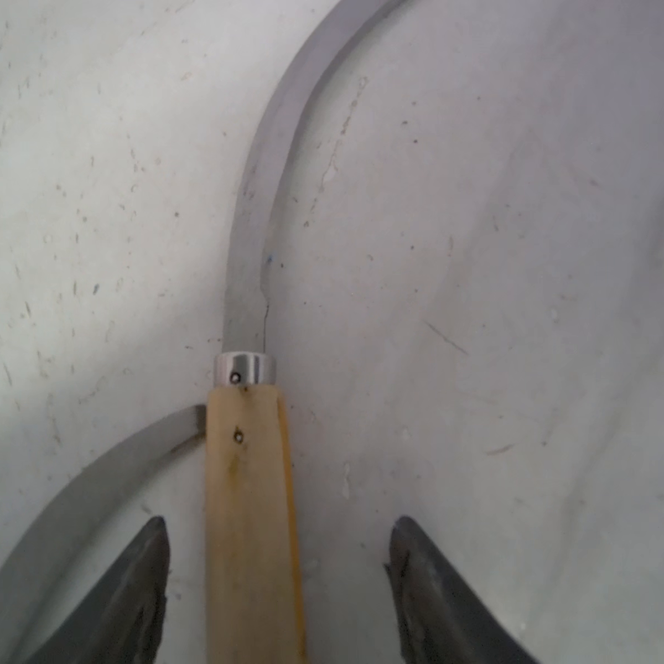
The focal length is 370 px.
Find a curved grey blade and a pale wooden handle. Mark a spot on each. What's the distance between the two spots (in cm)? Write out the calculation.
Curved grey blade: pixel (348, 21), depth ≈ 13.2 cm
Pale wooden handle: pixel (256, 628), depth ≈ 8.1 cm
Gap across the image ≈ 16.5 cm
Depth gap = 13.2 − 8.1 = 5.1 cm
Straight-line distance = √(gap across the image² + depth gap²) = √(16.5² + 5.1²) = 17.3 cm
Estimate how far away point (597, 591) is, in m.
0.09
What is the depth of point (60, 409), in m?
0.12
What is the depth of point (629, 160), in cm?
11.0
